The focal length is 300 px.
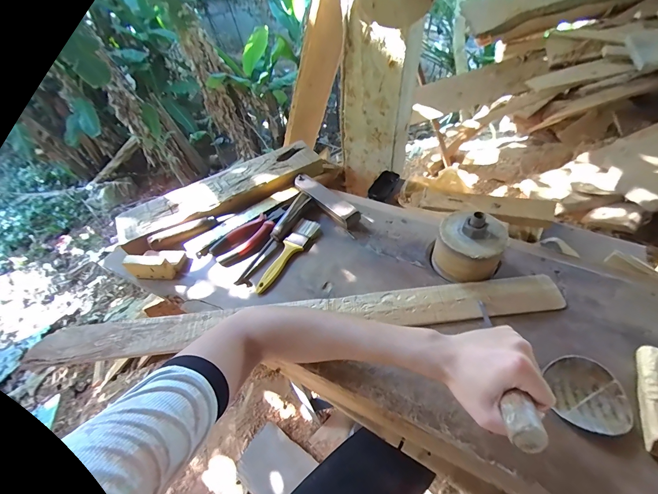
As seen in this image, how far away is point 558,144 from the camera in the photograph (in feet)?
6.26

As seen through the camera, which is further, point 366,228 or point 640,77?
point 640,77

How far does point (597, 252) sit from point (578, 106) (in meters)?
1.60

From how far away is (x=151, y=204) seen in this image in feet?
2.25

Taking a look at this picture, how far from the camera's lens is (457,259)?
18.67 inches

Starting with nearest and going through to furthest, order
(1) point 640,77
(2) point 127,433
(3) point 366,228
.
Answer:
(2) point 127,433
(3) point 366,228
(1) point 640,77

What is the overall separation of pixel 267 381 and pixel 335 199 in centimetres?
86.3

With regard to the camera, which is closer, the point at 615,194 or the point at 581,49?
the point at 615,194

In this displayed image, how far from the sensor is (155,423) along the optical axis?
263 millimetres

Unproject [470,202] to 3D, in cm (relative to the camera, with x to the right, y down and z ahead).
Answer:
(31.9, -10.1, 68.3)

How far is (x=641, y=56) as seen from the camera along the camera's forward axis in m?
1.46

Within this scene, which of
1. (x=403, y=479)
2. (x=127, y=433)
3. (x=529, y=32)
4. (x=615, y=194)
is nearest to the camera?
(x=127, y=433)

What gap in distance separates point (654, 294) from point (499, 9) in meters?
1.97

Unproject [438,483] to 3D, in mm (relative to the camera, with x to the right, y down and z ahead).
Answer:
(333, 715, 920)

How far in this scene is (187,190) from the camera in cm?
69.7

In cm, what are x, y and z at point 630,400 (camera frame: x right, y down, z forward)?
(36.5, 18.5, 36.6)

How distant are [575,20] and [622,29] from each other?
0.28 m

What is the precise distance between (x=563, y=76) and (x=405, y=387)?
6.426ft

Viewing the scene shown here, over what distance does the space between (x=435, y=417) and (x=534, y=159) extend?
76.72 inches

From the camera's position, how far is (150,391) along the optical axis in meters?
0.29

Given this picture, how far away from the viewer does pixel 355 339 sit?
37.6 cm

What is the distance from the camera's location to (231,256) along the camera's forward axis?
1.928 ft

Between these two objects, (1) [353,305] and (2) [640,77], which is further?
(2) [640,77]
